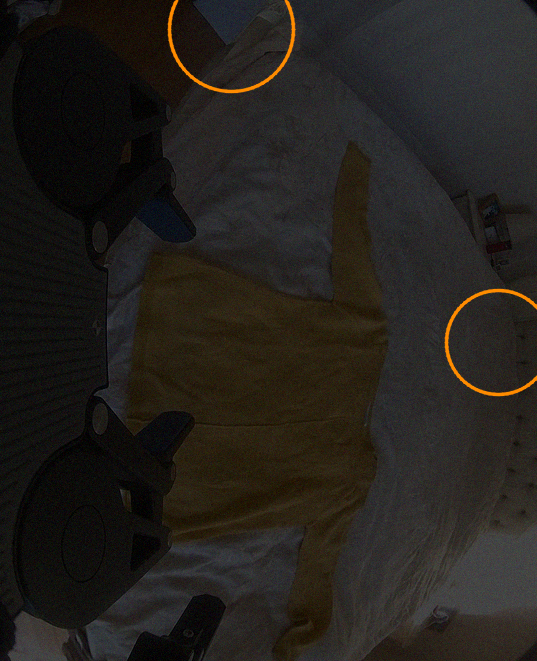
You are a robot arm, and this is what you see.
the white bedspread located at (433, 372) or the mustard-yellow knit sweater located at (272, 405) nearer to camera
mustard-yellow knit sweater

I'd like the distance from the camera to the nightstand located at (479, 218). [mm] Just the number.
1465

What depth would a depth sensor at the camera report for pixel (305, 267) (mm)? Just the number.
511

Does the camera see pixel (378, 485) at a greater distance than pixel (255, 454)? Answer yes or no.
Yes.

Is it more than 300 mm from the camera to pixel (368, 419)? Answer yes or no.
Yes.

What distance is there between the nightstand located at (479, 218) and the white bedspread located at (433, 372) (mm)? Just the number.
1368

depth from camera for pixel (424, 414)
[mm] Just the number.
744

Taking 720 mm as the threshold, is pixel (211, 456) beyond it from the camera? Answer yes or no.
No.

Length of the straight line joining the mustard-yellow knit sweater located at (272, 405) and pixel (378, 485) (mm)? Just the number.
388

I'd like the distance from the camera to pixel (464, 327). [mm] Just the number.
969

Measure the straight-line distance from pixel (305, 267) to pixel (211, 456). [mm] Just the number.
334

